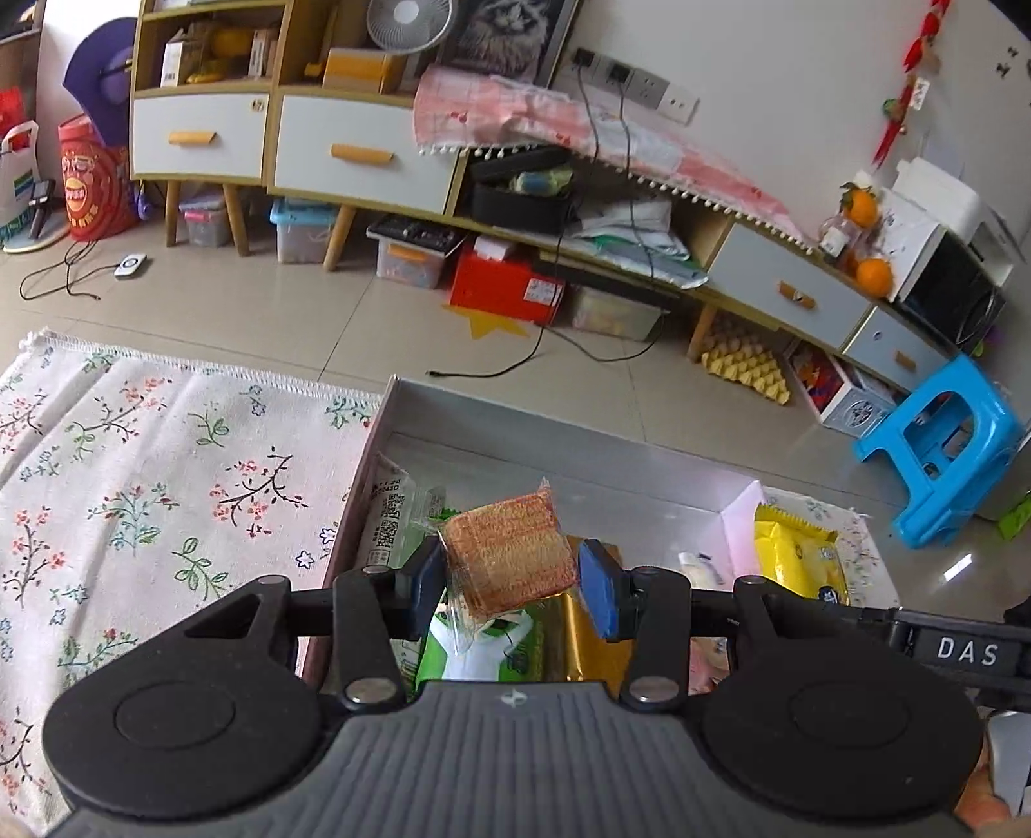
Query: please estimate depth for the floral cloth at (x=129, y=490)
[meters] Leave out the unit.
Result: 0.200
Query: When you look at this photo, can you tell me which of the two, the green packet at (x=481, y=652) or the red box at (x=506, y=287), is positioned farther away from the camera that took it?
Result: red box
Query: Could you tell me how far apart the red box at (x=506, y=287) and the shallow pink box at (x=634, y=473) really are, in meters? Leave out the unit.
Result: 0.733
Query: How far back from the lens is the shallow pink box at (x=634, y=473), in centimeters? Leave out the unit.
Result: 30.2
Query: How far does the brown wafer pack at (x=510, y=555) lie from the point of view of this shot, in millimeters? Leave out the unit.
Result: 147
